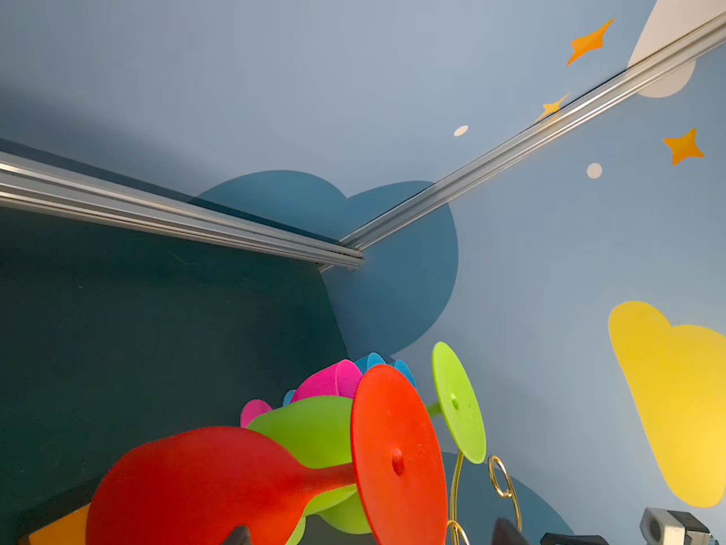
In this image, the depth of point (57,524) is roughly 296mm.
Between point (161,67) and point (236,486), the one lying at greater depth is point (161,67).
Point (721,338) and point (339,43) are 729mm apart.
